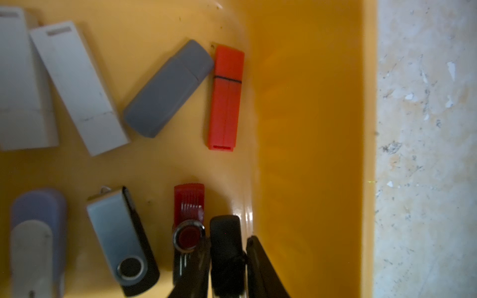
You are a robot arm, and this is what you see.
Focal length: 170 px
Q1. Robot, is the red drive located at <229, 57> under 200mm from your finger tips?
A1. yes

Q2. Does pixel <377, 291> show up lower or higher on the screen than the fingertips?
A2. lower

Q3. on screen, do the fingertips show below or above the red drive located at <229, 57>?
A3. below

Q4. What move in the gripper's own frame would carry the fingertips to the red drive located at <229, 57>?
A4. 2mm to the left, 89mm up, 44mm forward

